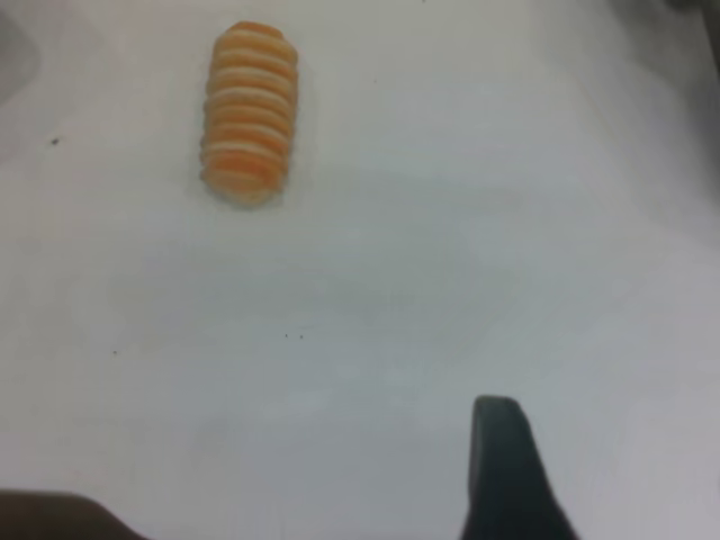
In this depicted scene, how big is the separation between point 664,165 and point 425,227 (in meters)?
0.192

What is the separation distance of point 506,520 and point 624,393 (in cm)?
38.9

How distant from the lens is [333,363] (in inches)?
17.20

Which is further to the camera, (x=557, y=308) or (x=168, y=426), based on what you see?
(x=557, y=308)

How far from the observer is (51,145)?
497 mm

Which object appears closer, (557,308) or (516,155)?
(557,308)

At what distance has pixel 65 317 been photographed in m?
0.440

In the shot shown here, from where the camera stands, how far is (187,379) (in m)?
0.427

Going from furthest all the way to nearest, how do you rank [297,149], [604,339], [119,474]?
[297,149]
[604,339]
[119,474]

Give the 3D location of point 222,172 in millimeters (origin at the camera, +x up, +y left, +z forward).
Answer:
(68, 87, 453)

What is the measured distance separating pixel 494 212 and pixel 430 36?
17.0 centimetres

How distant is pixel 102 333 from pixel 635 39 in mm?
477

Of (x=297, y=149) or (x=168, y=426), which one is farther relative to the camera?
(x=297, y=149)

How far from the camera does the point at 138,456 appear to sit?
0.406 metres

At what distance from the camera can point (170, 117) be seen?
0.514 metres

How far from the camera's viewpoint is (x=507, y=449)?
0.338ft

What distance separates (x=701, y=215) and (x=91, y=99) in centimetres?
45.8

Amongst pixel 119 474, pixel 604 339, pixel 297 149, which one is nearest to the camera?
pixel 119 474

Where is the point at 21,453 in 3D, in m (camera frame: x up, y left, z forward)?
(-0.104, 0.193, 0.403)

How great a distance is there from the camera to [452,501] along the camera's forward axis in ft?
1.329

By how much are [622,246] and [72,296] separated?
0.376 m

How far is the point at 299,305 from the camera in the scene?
0.454 meters

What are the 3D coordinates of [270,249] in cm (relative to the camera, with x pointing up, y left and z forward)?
(1.8, 5.7, 47.1)
